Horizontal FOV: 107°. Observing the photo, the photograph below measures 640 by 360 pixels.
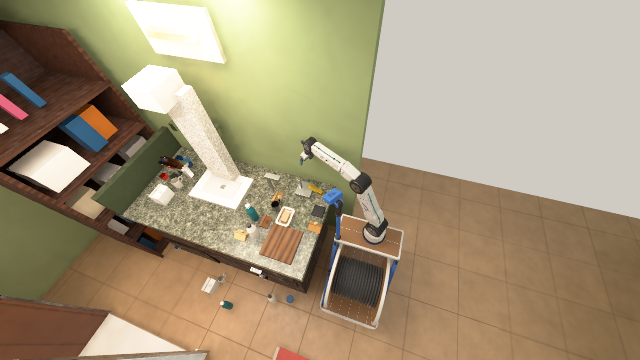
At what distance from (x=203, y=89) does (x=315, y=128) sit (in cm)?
83.5

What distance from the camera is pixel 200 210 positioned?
203.0 centimetres

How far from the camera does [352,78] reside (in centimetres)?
122.3

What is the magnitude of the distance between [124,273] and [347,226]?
260.1 cm

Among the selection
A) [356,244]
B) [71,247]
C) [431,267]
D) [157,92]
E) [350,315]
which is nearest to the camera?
[157,92]

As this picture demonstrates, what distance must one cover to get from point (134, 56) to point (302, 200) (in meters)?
1.565

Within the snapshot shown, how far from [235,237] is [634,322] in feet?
12.029

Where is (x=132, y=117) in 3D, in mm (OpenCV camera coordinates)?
(-1664, -555, 2112)

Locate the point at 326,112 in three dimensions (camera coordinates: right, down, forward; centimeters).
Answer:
(4.0, -41.5, 146.3)

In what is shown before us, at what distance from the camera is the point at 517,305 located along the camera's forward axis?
230.6cm

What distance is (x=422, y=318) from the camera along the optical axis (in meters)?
2.283

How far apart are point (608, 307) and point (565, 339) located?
591 millimetres

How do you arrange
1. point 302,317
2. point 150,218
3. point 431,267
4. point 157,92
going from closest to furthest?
1. point 157,92
2. point 150,218
3. point 302,317
4. point 431,267

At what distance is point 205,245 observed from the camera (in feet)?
6.074

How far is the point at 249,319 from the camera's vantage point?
2350 millimetres

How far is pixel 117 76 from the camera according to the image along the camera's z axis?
186.7 cm

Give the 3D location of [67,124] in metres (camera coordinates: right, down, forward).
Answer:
(-1.792, -0.394, 1.688)

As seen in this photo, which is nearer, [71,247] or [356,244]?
[356,244]

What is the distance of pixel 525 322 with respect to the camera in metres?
2.226

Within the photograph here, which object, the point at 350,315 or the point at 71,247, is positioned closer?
the point at 350,315

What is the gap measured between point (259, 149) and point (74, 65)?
145.3 centimetres

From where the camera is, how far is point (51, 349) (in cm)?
198.0
